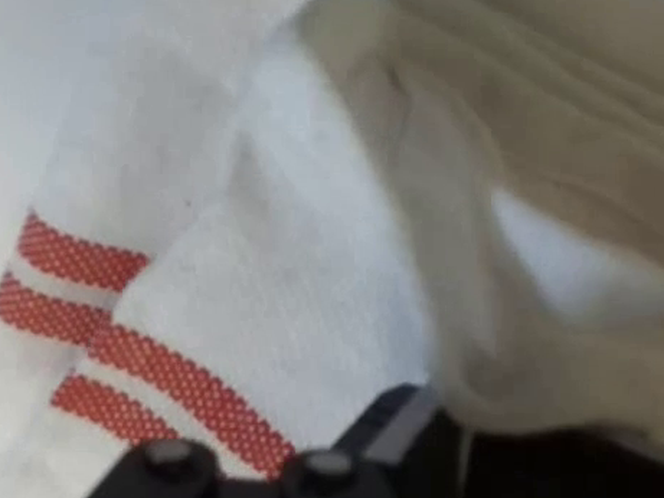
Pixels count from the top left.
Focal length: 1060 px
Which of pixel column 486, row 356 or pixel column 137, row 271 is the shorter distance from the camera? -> Pixel column 486, row 356.
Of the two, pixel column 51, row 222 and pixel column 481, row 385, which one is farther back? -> Pixel column 51, row 222.
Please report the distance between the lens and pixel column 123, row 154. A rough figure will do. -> 20 cm.
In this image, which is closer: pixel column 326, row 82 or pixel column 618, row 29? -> Pixel column 326, row 82.
